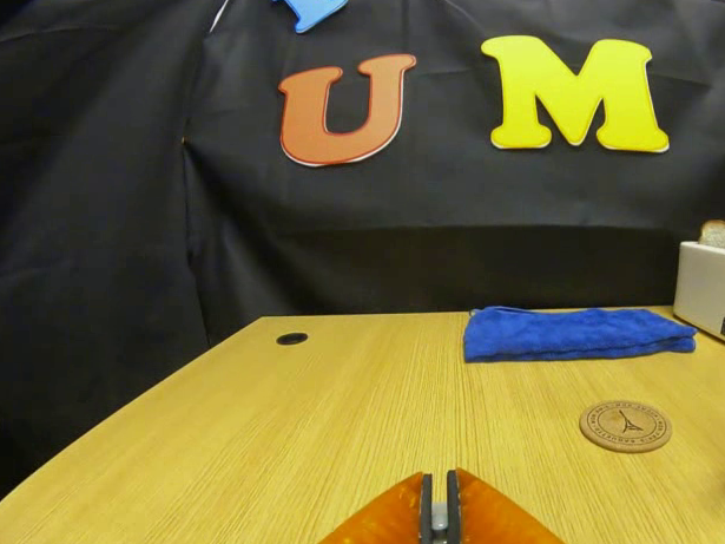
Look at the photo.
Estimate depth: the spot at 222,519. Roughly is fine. Approximately 20 cm.
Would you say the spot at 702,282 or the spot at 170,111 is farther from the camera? The spot at 170,111.
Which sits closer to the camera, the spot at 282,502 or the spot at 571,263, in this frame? The spot at 282,502.
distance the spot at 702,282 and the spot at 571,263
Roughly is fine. Approximately 23 cm.
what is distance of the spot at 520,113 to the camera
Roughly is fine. Approximately 56 cm.
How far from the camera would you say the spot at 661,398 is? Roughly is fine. Approximately 26 cm.
